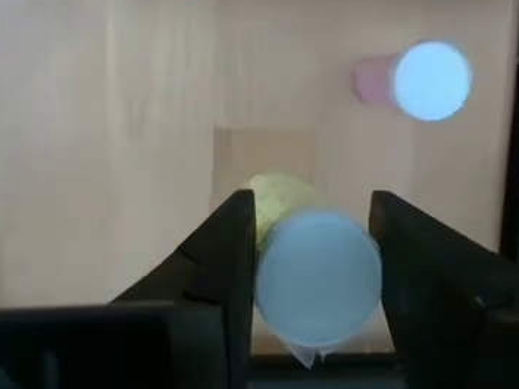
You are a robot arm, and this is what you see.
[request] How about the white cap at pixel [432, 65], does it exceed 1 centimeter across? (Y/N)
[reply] Y
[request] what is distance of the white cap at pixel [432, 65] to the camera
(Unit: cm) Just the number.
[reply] 15.7
